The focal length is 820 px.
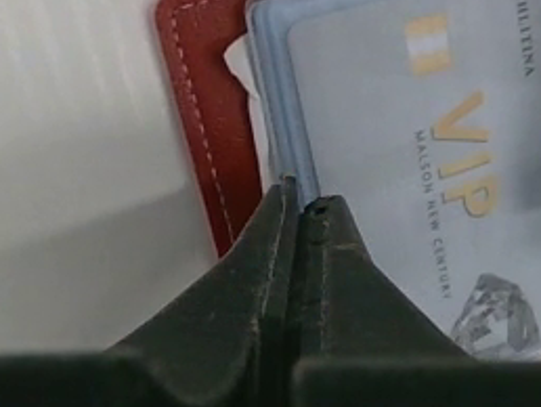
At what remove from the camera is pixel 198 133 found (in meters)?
0.155

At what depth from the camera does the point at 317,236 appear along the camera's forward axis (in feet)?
0.390

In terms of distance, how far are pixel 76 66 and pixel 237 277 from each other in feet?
0.204

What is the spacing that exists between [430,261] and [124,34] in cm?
7.5

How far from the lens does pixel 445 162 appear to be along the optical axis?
6.42 inches

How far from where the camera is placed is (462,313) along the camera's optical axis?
0.175 m

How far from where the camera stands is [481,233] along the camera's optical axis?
171mm

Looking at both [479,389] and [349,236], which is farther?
[349,236]

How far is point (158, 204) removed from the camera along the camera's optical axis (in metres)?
0.159

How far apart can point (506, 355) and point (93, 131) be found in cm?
10.1

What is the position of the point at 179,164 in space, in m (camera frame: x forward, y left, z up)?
(0.158, 0.017, 0.008)

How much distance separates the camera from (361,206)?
0.161m

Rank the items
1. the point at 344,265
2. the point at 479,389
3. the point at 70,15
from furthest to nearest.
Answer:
the point at 70,15 > the point at 344,265 > the point at 479,389

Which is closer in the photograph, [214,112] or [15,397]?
[15,397]

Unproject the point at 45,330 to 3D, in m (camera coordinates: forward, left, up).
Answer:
(0.159, 0.041, -0.023)

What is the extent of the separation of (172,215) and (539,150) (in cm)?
7.7

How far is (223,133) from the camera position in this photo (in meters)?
0.156

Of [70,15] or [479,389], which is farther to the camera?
[70,15]

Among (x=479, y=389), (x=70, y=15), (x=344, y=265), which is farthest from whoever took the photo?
(x=70, y=15)

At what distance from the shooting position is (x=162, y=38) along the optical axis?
148 millimetres

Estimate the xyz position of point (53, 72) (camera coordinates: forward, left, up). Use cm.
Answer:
(14.5, 3.8, 2.3)

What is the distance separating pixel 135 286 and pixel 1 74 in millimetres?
47
